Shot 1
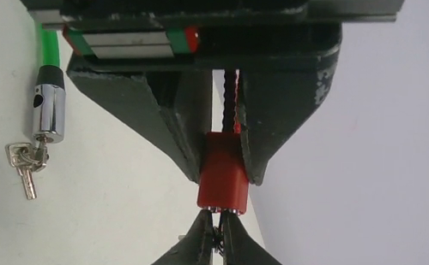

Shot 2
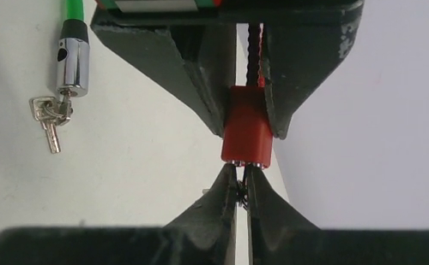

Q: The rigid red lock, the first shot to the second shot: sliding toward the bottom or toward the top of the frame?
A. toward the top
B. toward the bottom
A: A
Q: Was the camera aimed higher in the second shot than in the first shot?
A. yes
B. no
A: B
